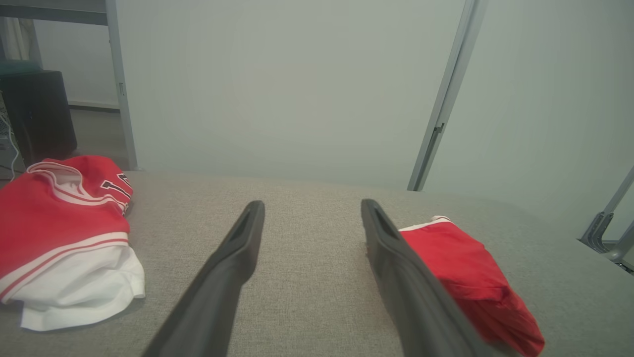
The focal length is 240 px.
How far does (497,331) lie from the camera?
8.96 inches

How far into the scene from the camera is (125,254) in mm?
262

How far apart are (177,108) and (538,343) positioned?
2.950 ft

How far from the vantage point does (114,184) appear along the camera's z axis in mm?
338

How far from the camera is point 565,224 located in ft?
3.530

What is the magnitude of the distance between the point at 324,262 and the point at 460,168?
828 mm

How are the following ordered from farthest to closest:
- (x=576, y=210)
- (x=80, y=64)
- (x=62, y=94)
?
1. (x=80, y=64)
2. (x=62, y=94)
3. (x=576, y=210)

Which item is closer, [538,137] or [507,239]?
[507,239]

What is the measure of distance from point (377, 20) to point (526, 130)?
675 millimetres

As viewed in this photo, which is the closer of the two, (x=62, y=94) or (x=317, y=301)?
(x=317, y=301)

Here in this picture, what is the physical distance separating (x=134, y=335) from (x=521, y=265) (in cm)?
49.6

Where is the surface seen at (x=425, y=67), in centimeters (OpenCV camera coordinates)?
(34.3, -37.8, 74.3)

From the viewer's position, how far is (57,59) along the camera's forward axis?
221.9 centimetres

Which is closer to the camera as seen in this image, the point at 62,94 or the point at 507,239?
the point at 507,239

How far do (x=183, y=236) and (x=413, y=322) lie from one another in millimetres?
326

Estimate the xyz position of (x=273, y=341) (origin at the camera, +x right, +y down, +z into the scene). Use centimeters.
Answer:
(-3.7, 13.8, 22.0)

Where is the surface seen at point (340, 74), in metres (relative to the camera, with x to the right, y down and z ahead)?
(0.075, -0.345, 0.730)

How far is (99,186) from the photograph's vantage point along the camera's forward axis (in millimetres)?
330

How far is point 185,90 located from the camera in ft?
2.327

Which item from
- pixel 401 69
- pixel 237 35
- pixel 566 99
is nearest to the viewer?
pixel 237 35

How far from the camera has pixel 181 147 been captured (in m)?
0.782

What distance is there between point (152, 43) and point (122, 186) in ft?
1.716

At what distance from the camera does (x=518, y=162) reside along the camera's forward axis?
918 mm
